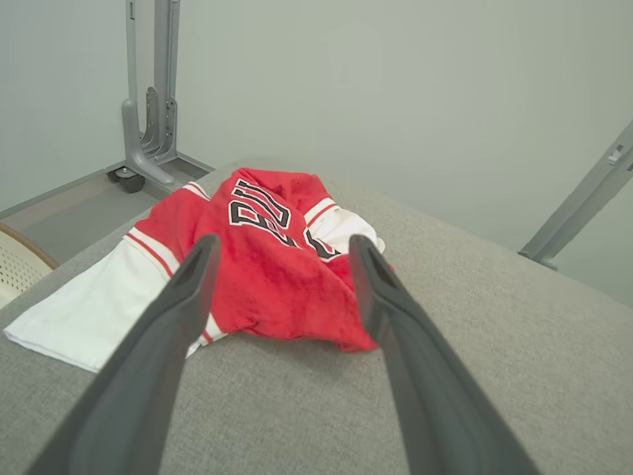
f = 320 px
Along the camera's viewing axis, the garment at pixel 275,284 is 23 cm out.
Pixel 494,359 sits 29 cm from the camera.
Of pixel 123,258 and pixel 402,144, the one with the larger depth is pixel 402,144.
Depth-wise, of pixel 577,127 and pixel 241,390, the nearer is pixel 241,390.
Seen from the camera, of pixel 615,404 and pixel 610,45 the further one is pixel 610,45.
